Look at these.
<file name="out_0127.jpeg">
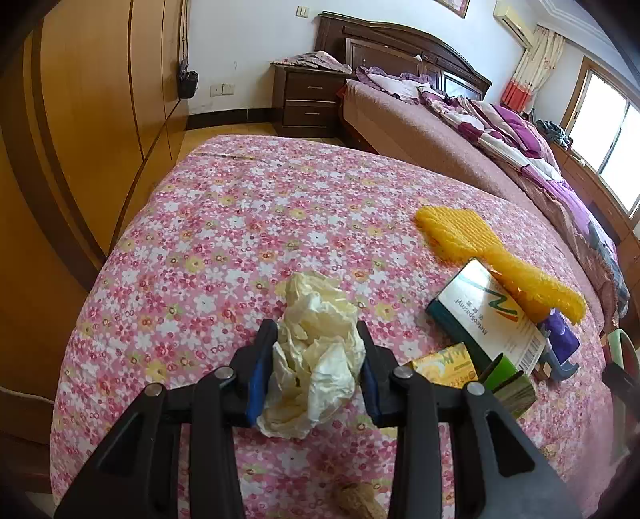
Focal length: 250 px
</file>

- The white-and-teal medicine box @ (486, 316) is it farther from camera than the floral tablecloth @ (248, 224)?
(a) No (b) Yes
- a
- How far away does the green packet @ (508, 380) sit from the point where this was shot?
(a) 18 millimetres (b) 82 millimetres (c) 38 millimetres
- b
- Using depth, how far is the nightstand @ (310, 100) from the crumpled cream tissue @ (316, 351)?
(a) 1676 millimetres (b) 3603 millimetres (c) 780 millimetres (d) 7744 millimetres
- a
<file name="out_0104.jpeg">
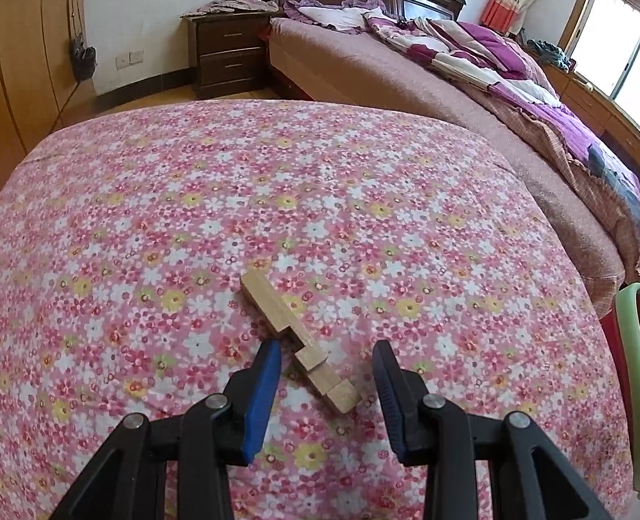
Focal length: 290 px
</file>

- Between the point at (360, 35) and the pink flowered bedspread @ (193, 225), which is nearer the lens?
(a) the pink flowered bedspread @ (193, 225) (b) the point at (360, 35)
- a
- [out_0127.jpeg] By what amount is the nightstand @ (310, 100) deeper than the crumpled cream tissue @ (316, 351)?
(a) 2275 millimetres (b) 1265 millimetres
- b
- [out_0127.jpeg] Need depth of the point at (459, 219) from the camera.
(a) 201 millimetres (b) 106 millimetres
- a
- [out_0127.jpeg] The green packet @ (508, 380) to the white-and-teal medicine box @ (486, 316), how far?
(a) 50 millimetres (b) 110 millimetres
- a
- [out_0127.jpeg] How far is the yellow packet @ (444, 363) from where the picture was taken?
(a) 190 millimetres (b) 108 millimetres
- b
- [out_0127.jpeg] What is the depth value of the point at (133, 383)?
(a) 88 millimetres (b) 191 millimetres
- a
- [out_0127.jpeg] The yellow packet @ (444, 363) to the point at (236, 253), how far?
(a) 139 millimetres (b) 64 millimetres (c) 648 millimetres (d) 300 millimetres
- a
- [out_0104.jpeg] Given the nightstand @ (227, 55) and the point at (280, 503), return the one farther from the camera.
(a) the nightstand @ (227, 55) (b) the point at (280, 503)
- a
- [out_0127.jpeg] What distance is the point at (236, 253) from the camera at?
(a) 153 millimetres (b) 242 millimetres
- a
